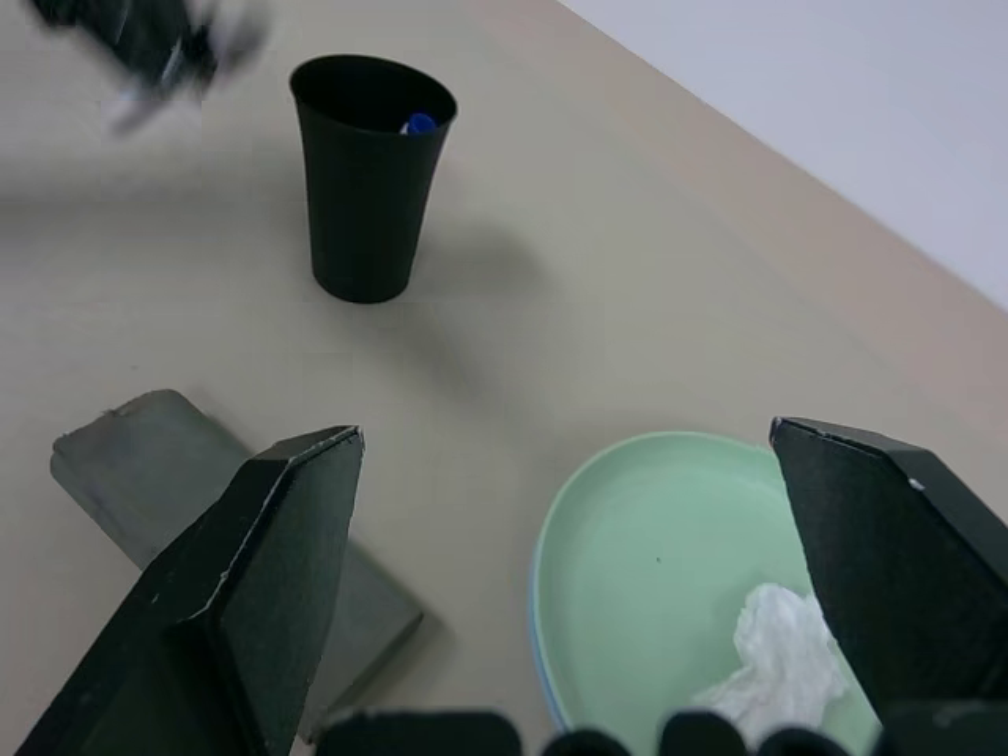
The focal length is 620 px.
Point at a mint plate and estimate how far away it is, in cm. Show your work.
Position in the image: (663, 552)
Opposite edges: (562, 489), (739, 663)
Apparent size = sqrt((739 - 562)**2 + (663 - 489)**2) = 248 px
Real size ~ 10.5 cm
Depth = focal length * real size / apparent size = 620 * 10.5 / 248 = 26.2 cm
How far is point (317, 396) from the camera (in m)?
0.31
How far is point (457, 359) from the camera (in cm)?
35.4
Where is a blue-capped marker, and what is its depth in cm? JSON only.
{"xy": [418, 122], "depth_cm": 32.2}
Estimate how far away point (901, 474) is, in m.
0.07
